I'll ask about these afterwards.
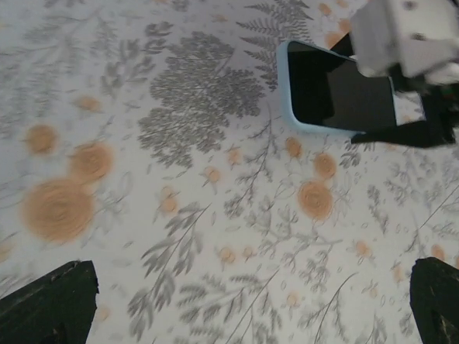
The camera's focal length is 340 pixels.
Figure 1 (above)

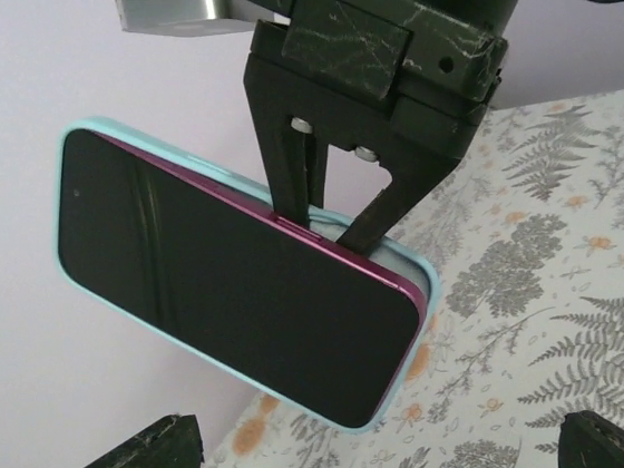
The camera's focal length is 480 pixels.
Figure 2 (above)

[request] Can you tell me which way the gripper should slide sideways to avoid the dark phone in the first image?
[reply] left
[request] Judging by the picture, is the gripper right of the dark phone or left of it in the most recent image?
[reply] right
